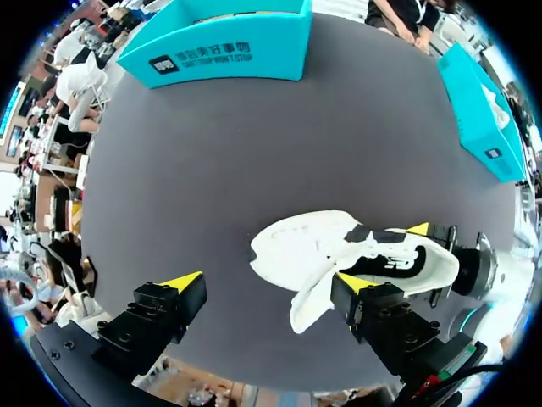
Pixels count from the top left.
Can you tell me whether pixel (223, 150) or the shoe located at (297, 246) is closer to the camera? shoe located at (297, 246)
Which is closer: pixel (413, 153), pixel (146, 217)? pixel (413, 153)
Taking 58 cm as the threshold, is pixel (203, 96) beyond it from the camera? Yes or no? No.
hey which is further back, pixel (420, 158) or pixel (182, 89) pixel (182, 89)
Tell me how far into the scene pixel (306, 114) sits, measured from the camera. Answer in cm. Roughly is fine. 26
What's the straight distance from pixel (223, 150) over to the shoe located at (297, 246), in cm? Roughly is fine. 19
